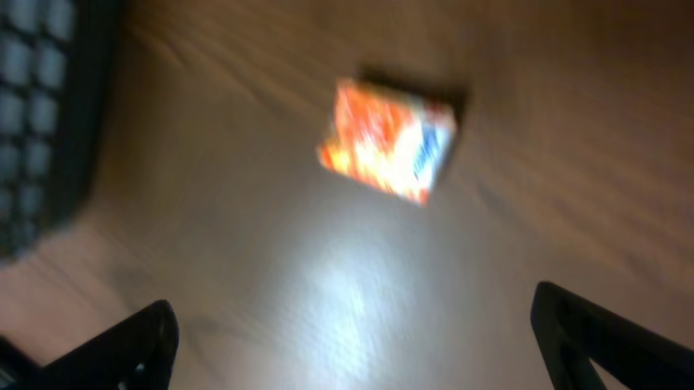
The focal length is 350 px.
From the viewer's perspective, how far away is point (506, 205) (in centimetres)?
22.1

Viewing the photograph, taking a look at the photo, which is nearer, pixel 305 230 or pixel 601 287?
pixel 601 287

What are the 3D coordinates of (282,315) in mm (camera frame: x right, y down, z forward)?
(-50, 100, 286)

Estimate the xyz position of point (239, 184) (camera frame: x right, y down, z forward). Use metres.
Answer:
(-0.083, -0.007, 0.280)

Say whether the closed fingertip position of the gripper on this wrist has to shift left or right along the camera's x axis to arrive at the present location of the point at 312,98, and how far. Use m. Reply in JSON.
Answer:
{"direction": "left", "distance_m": 0.022}

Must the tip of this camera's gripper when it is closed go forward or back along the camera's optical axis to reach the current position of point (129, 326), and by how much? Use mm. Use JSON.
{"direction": "back", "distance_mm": 18}

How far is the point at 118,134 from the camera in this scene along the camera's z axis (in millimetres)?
311

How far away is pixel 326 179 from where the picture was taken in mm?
256

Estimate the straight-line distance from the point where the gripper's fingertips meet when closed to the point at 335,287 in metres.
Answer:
0.176

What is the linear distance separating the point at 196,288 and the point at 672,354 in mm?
317

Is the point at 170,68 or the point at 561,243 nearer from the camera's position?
the point at 561,243

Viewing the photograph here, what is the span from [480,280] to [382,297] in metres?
0.070

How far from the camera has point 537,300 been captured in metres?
0.094

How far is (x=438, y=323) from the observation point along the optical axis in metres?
0.246

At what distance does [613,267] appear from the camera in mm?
207

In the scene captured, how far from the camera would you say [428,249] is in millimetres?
240

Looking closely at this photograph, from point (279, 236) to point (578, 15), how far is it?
23.9cm

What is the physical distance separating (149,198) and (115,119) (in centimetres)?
7.6

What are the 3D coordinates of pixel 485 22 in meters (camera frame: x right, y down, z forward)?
(0.085, -0.103, 0.209)

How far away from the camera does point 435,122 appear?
0.640ft

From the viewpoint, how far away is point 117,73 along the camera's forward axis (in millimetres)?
301

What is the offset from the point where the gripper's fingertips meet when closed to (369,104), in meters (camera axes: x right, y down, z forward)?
(0.015, -0.087, 0.112)

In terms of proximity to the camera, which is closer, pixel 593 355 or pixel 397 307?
pixel 593 355

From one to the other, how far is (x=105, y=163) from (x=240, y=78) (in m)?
0.163

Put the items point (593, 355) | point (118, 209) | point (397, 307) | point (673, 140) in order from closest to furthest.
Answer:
point (593, 355), point (673, 140), point (397, 307), point (118, 209)

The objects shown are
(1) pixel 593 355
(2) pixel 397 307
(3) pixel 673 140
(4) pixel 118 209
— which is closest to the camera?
(1) pixel 593 355

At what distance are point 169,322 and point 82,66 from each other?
27.9 cm
